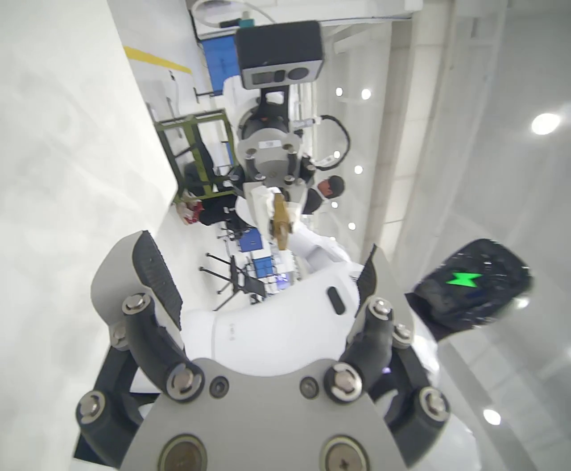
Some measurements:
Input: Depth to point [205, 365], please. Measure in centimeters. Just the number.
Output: 6.3
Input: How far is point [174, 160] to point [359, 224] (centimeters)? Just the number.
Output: 450.4
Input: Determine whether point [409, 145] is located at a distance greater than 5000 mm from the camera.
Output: No
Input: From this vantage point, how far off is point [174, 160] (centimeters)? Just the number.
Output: 200.1
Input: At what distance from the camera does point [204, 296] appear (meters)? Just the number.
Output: 2.622
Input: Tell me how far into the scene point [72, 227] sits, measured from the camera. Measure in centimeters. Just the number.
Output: 30.4
